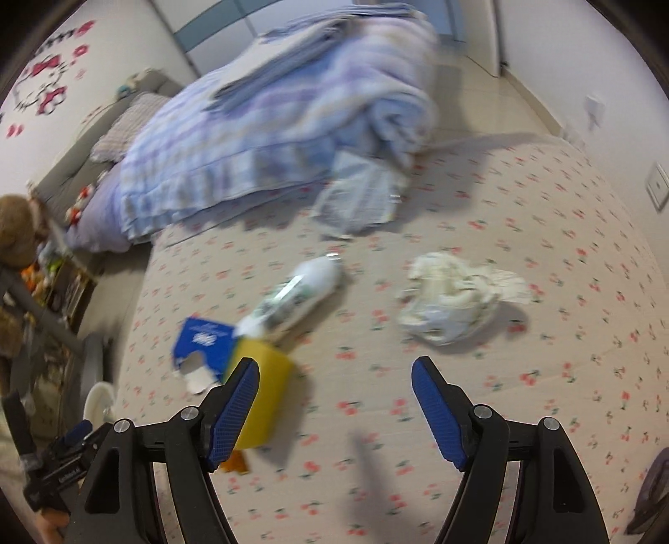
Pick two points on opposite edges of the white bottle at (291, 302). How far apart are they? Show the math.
Real span: about 3.5 cm
Edges: (277, 286), (304, 316)
Span in the image = sqrt((304 - 277)^2 + (316 - 286)^2) = 40 px
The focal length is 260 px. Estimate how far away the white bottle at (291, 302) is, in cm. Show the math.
Distance = focal length * real span / span in the image = 260 * 3.5 / 40 = 22.8 cm
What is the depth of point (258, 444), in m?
0.188
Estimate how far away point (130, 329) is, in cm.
32.6
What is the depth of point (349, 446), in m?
0.180
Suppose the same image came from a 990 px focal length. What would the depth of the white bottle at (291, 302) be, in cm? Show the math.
Distance = focal length * real span / span in the image = 990 * 3.5 / 40 = 86.6 cm
